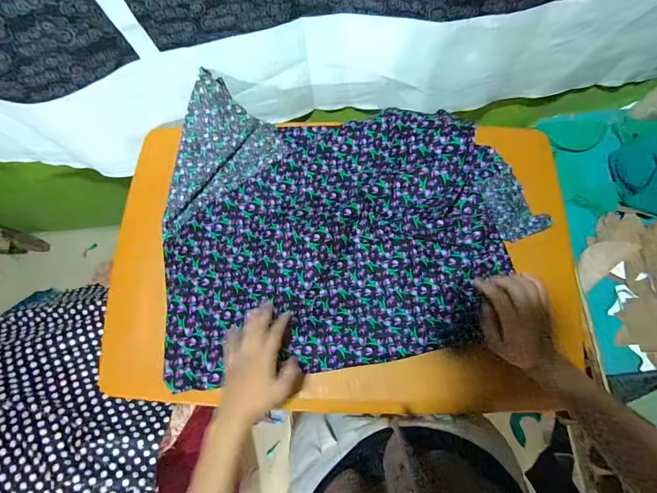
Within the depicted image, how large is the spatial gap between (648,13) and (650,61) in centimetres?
15.7

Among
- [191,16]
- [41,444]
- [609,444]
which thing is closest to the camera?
[609,444]

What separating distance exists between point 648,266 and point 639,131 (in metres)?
0.266

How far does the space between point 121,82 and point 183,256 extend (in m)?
0.420

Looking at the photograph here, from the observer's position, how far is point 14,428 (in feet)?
2.004

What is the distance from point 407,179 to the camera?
0.542 metres

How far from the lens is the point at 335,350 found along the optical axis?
52.3 cm

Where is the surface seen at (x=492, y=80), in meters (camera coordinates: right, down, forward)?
(0.313, -0.317, 0.685)

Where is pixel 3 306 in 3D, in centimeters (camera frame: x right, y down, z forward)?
(-116.7, 21.5, 128.4)

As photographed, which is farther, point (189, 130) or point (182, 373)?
point (189, 130)

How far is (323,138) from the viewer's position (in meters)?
0.623

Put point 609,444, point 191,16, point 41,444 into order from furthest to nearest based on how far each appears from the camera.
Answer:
point 41,444 → point 191,16 → point 609,444

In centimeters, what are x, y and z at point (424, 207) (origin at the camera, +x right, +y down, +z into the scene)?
(13.9, -5.7, 52.1)

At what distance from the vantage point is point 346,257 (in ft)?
1.899

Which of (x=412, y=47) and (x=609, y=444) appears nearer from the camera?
(x=609, y=444)

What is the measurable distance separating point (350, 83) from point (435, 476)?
2.138ft

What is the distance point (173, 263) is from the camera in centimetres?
56.2

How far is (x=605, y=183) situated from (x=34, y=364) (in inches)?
44.89

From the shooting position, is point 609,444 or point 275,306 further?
point 275,306

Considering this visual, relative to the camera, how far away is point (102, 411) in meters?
0.629

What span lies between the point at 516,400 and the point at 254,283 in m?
0.408

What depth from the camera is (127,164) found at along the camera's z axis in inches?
30.57

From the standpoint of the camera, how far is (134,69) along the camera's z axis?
72.1 centimetres
